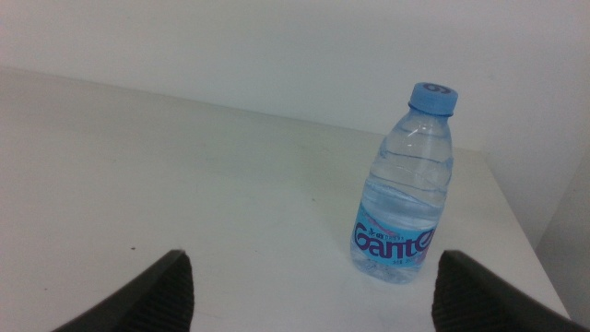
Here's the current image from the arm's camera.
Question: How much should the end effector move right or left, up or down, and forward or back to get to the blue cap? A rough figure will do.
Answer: 9 cm to the right, 1 cm up and 19 cm forward.

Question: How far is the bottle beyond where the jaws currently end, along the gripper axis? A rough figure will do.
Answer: About 19 cm.

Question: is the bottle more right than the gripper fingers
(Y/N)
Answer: Y.

